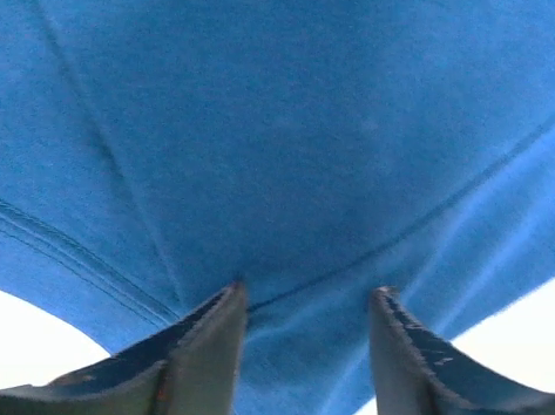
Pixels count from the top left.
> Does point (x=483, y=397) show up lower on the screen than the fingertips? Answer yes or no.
yes
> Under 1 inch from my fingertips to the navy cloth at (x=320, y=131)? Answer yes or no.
no
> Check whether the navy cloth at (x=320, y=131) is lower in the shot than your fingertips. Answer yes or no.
no
